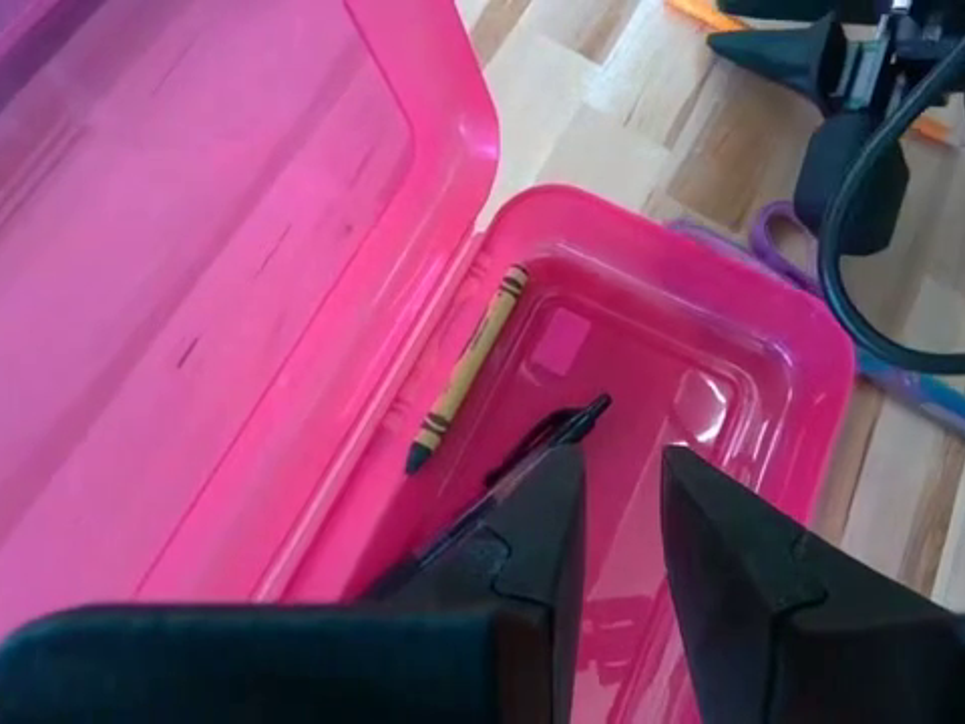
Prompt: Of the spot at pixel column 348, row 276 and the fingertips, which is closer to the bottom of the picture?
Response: The fingertips are nearer the bottom of the picture than the spot at pixel column 348, row 276.

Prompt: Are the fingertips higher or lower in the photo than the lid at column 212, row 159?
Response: In the photo, the fingertips appear lower than the lid at column 212, row 159.

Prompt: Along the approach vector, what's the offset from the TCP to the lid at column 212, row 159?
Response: Estimated 173 mm.

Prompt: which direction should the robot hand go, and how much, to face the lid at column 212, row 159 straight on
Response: Translate 154 mm left and 46 mm up.

